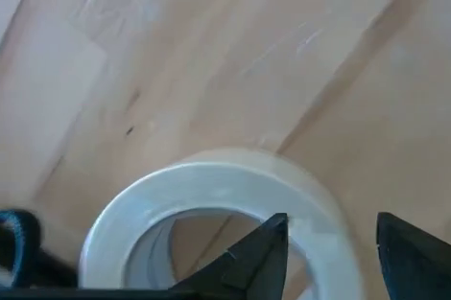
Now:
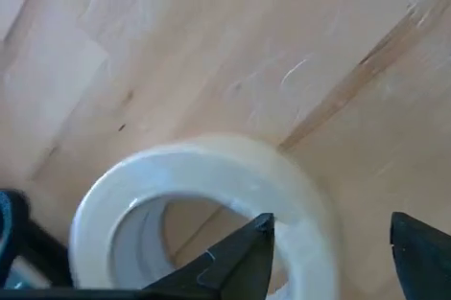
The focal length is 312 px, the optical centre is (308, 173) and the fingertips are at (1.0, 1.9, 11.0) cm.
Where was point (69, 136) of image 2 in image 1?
[73, 145]
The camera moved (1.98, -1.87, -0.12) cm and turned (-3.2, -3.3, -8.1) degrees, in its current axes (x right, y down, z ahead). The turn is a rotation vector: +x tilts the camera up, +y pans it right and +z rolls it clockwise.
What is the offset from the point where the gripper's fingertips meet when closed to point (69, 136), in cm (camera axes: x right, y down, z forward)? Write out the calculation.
In image 1: (73, 145)
Lens distortion: small
Without the rotation = (73, 145) rotated by (3.2, 3.3, 8.1) degrees = (105, 98)
Shift in y = 98 − 136 = -38 px
Pixels from centre = 98 − 173 = -75 px
Depth = (focal length × move down − pixels from centre × move ahead) ÷ shift = (312 × (-1.87) − (-75) × (-0.12)) ÷ (-38) = (-583.44 − 9) ÷ (-38) = -592.44 ÷ (-38) = 15.6 cm
Right of the camera ≈ -12.1 cm
Down from the camera ≈ -1.9 cm
Offset = (right, down, depth) − fingertips = (-12.1, -1.9, 15.6) − (1.0, 1.9, 11.0) = (-13.1, -3.8, 4.6) cm
Between the fingers? no
